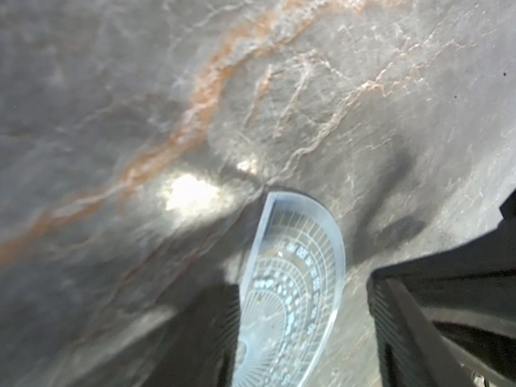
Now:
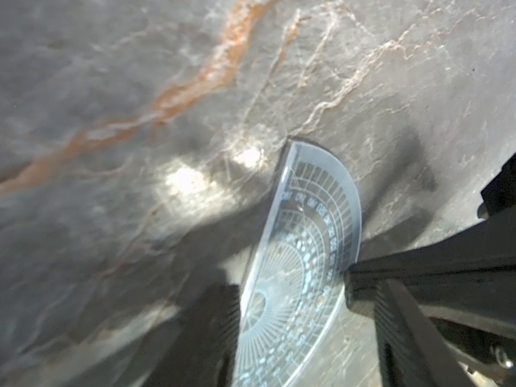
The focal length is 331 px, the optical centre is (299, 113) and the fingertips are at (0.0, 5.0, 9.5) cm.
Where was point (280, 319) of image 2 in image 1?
[263, 362]
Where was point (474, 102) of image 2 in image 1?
[458, 127]
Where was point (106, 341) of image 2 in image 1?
out of view
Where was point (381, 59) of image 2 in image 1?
[359, 100]
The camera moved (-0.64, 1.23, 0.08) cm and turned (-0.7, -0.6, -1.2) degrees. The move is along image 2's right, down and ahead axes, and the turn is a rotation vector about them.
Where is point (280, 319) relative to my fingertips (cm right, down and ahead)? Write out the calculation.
In image 1: (263, 362)
Lens distortion: small
Corrected for the turn = (263, 362) rotated by (0.7, 0.6, 1.2) degrees = (262, 355)
Disparity in y = 355 − 319 = 36 px
Pixels from centre = 355 − 113 = 242 px
Depth = (focal length × move down − pixels from centre × move ahead) / disparity = (331 × 1.23 − 242 × 0.08) / 36 = (407.13 − 19.36) / 36 = 387.77 / 36 = 10.8 cm
Right of the camera ≈ -0.6 cm
Down from the camera ≈ 6.3 cm
From the fingertips = (right, down, depth) − fingertips = (-0.6, 6.3, 10.8) − (0.0, 5.0, 9.5) = (-0.6, 1.3, 1.3) cm
Would the fingertips close on that exact spot? maybe
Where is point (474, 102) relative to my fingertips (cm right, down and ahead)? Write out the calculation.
In image 1: (458, 127)
Lens distortion: small
Corrected for the turn = (458, 127) rotated by (0.7, 0.6, 1.2) degrees = (462, 126)
Disparity in y = 126 − 102 = 24 px
Pixels from centre = 126 − 113 = 13 px
Depth = (focal length × move down − pixels from centre × move ahead) / disparity = (331 × 1.23 − 13 × 0.08) / 24 = (407.13 − 1.04) / 24 = 406.09 / 24 = 16.9 cm
Right of the camera = (x − centre x) × depth / focal length = (474 − 299) × 16.9 / 331 = 8.9 cm
Down from the camera = (y − centre y) × depth / focal length = (102 − 113) × 16.9 / 331 = -0.6 cm
From the fingertips = (right, down, depth) − fingertips = (8.9, -0.6, 16.9) − (0.0, 5.0, 9.5) = (8.9, -5.6, 7.4) cm
Would the fingertips close on that exact spot? no
